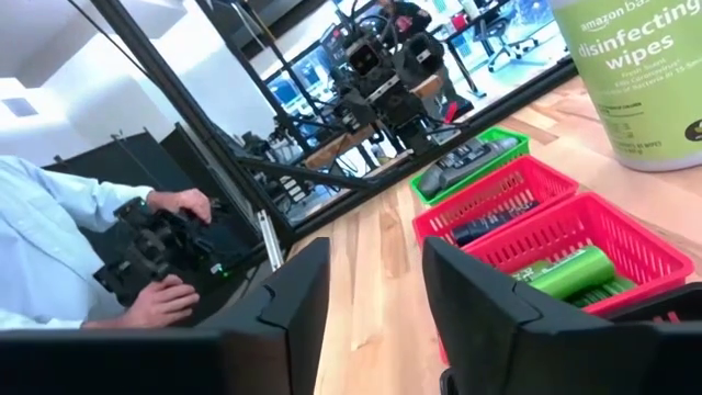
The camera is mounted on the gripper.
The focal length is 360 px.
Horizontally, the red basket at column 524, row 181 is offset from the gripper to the right.
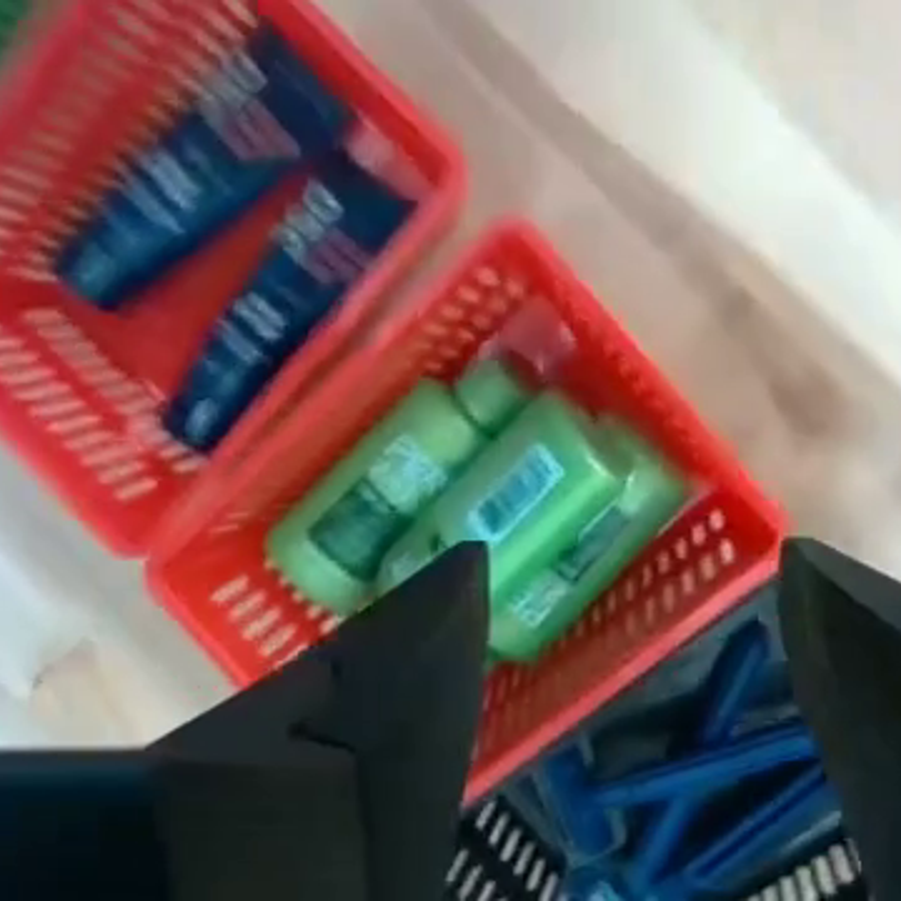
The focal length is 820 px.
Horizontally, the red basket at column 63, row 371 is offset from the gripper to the left.
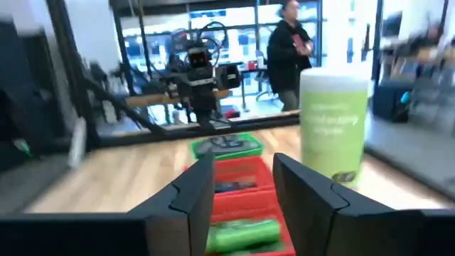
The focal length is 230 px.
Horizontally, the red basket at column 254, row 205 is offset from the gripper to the right.
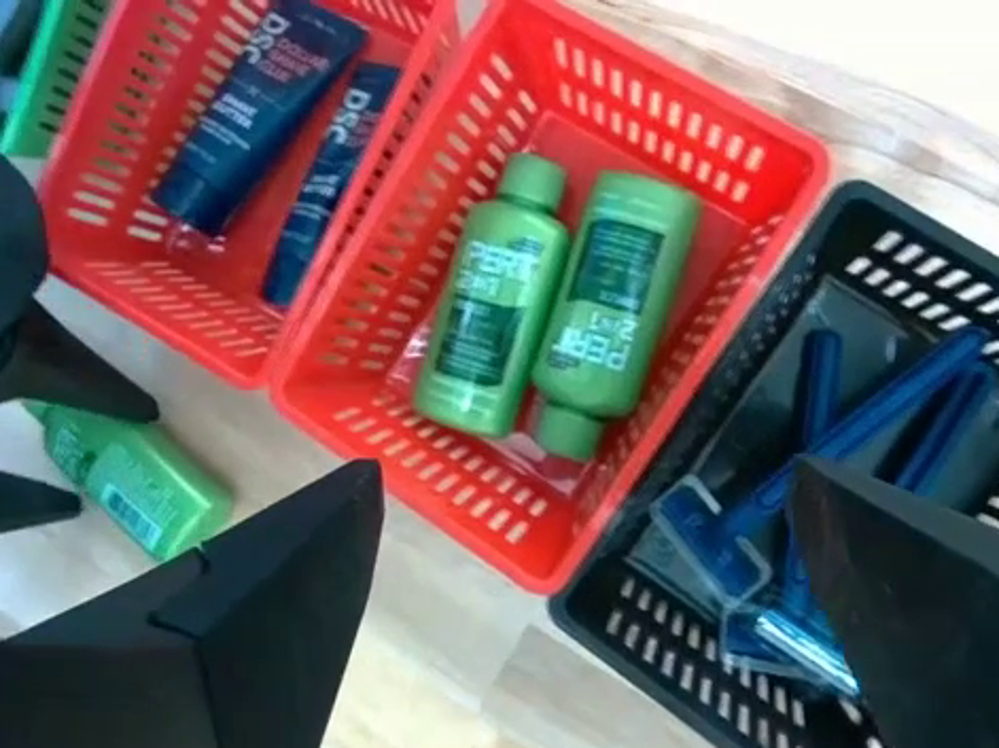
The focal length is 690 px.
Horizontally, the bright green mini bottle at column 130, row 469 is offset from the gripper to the left.
